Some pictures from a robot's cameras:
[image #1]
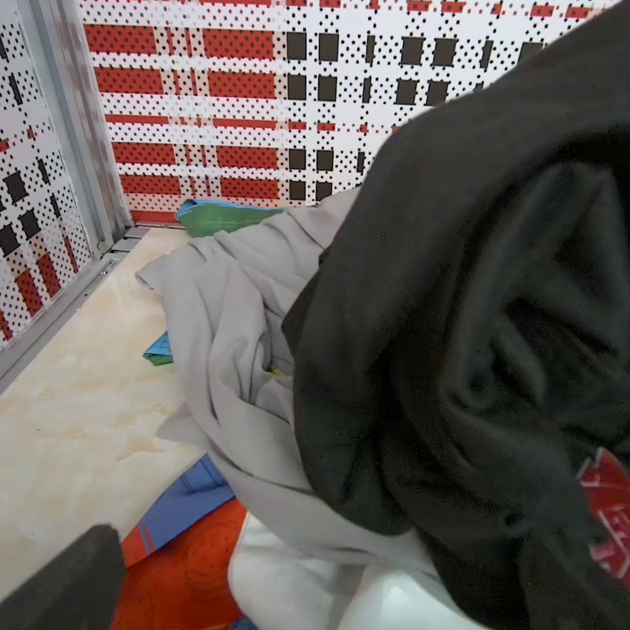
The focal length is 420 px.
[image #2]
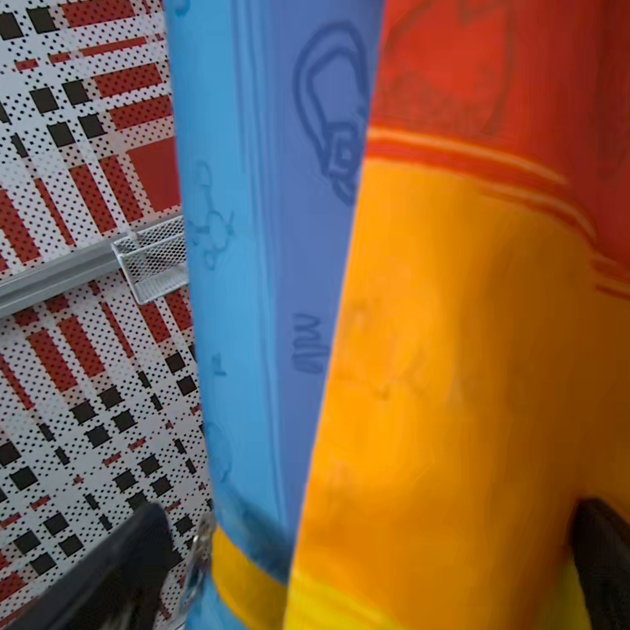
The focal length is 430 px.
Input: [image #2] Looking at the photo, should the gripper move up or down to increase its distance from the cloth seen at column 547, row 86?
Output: down
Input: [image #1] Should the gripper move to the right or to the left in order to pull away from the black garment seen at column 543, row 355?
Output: left
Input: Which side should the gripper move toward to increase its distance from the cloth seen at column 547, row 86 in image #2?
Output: left
